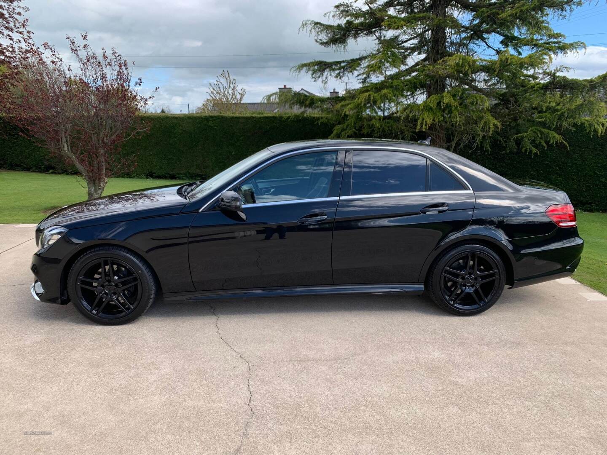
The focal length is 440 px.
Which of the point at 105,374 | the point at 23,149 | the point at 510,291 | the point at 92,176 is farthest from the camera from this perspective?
the point at 23,149

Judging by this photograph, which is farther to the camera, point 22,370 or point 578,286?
point 578,286

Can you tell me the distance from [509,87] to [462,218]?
23.8 feet

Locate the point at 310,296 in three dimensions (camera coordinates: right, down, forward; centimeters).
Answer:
(7, 69, 438)

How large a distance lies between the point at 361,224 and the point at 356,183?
38 centimetres

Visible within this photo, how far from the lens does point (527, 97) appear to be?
9.43 m

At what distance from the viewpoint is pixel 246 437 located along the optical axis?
7.77 feet

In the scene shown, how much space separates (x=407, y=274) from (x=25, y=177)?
16548 mm

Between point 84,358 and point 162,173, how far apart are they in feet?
47.0

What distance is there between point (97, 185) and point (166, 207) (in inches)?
246

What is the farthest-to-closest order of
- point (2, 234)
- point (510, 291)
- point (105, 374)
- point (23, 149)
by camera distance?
point (23, 149) → point (2, 234) → point (510, 291) → point (105, 374)

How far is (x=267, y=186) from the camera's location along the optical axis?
384cm

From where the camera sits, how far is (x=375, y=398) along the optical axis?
2719mm

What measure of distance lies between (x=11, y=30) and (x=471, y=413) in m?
12.7

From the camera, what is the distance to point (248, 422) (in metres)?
2.48

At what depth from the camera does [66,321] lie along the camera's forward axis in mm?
3752

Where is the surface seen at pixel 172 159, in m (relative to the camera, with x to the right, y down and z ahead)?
(-4.93, -2.57, 16.45)

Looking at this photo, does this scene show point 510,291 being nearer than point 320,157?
No

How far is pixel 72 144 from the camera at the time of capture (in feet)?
32.0

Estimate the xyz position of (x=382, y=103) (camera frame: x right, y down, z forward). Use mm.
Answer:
(1759, -2738, 9703)

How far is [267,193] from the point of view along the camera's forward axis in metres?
3.80

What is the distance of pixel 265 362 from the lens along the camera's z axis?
3.12 metres

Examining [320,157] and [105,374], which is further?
[320,157]
